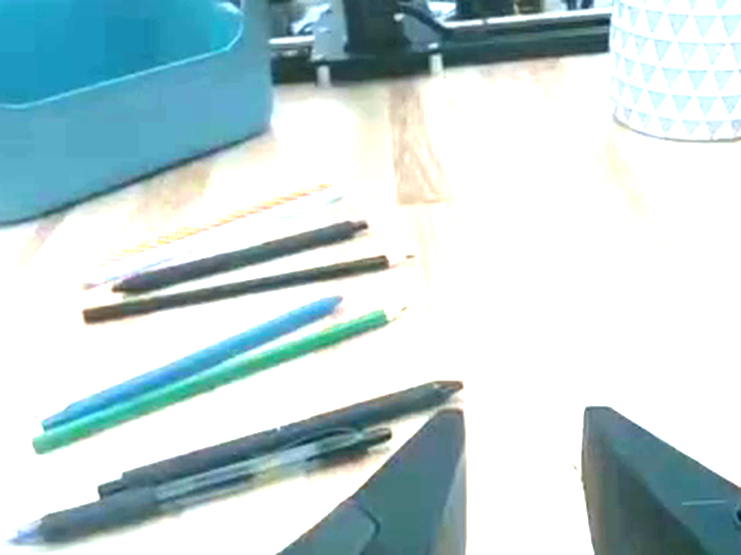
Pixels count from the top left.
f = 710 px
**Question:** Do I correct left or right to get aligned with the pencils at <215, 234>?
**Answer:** To line up with the pencils at <215, 234>, the gripper must shift left.

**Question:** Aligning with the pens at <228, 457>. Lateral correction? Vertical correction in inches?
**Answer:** The sideways and vertical offset from the gripper's axis to the pens at <228, 457> is 4 in to the left and 4 in down.

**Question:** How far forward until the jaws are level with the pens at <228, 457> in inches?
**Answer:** Ignoring sideways offset, the pens at <228, 457> are ahead of the fingertips along the tool axis by 5 in.

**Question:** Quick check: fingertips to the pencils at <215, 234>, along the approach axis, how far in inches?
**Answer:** In the gripper's forward direction, the gap from the tips to the pencils at <215, 234> measures 13 in.

